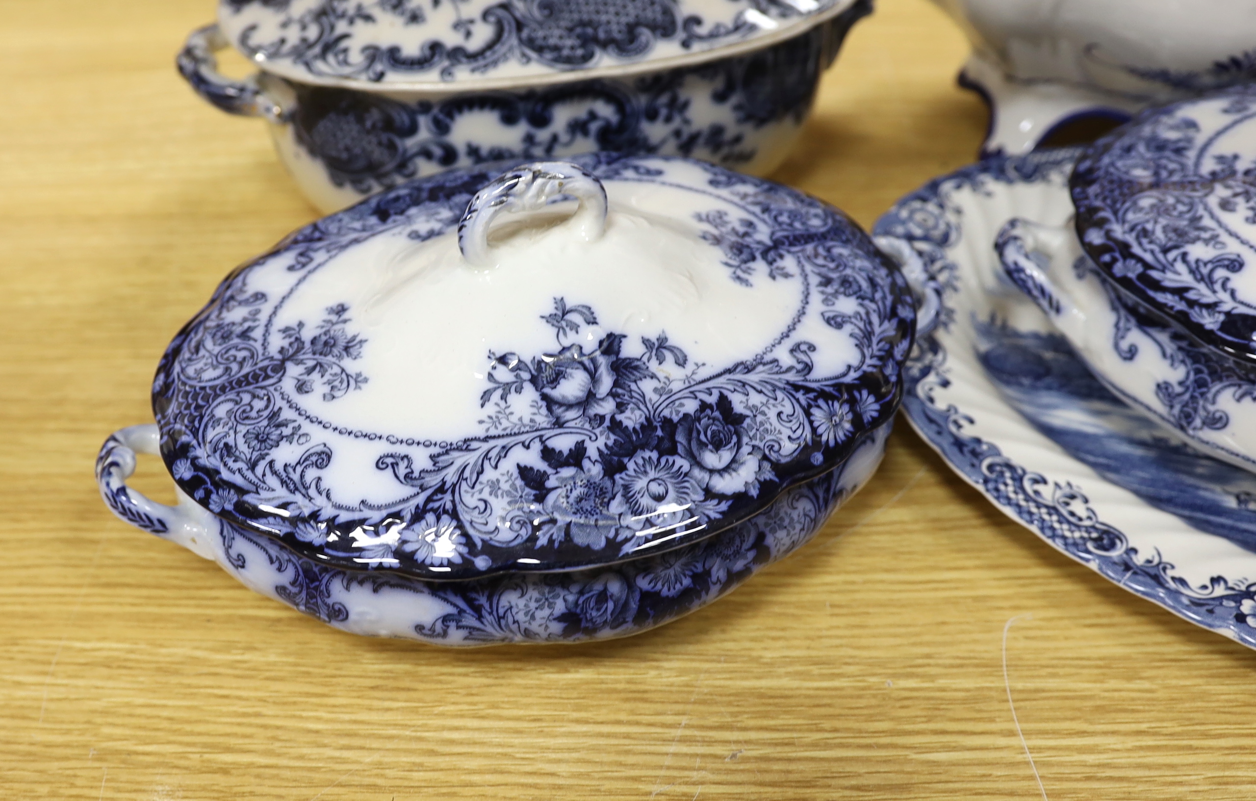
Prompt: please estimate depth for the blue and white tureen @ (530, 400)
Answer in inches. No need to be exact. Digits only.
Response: 22

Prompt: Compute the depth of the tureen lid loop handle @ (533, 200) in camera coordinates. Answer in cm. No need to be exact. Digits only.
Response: 57

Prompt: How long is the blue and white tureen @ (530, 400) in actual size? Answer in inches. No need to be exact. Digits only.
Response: 11

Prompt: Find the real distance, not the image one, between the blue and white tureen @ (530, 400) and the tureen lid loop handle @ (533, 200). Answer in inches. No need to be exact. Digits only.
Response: 3

